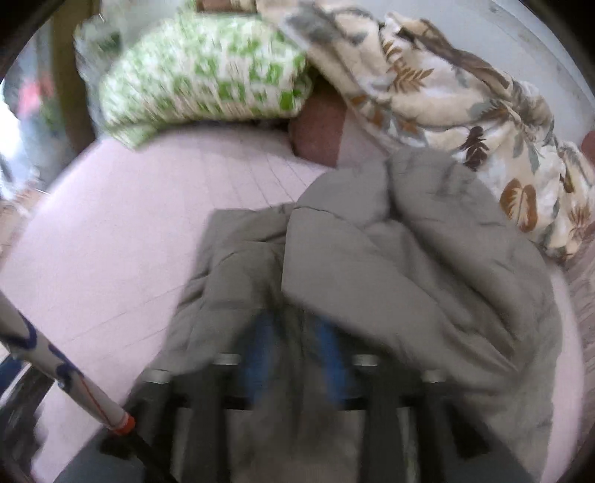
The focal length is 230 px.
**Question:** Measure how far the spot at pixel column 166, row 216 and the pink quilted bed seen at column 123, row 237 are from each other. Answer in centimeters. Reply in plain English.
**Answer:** The pink quilted bed seen at column 123, row 237 lies at a distance from the spot at pixel column 166, row 216 of about 6.4 centimeters.

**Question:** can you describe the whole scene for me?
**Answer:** a grey padded jacket is spread out on a pale pink bed, with part of it folded over. behind it are a green and white patterned pillow and a bunched-up cream blanket with a brown leaf print. blurry dark gripper parts show at the bottom, and a patterned stick with a red band pokes in from the left.

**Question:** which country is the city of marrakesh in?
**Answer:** marrakesh is in morocco.

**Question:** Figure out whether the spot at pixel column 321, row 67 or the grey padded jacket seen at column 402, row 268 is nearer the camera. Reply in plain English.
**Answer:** Out of the grey padded jacket seen at column 402, row 268 and the spot at pixel column 321, row 67, closest to the camera is the grey padded jacket seen at column 402, row 268.

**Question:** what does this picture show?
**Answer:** it shows a gripper's view of a grey padded jacket lying on a pink bed, with a pillow and a leaf-print blanket behind it.

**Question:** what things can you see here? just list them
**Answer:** grey jacket, pink bed, green and white pillow, leaf-print blanket, patterned stick, dark gripper parts

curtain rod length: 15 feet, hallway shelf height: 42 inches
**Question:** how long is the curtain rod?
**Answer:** 15 feet

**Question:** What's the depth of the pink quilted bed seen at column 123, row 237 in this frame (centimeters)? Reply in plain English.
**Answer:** The camera is separated from the pink quilted bed seen at column 123, row 237 by 22.5 centimeters.

